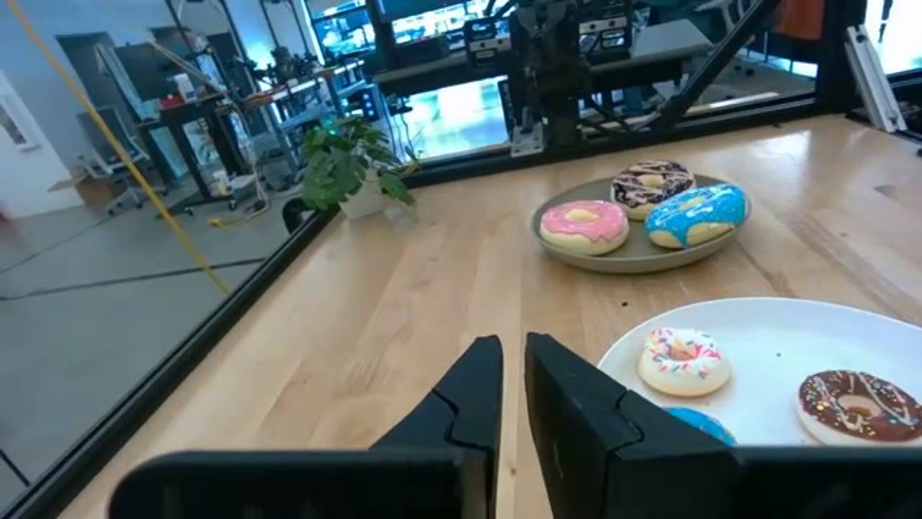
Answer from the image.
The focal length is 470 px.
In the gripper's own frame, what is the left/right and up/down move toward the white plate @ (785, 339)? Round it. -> Right: 20 centimetres and down: 9 centimetres.
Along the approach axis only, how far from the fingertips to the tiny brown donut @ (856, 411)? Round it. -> 10 centimetres.
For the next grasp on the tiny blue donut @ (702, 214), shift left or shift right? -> Right.
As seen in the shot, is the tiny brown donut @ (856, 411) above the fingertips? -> No.
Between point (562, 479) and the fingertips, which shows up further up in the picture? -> The fingertips.
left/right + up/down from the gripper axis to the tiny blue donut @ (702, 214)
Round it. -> Right: 19 centimetres and down: 4 centimetres.
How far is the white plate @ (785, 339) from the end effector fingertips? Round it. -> 27 centimetres.
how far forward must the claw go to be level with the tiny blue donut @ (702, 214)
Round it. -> 29 centimetres.
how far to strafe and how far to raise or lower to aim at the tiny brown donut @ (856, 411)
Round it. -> Right: 19 centimetres and down: 9 centimetres.
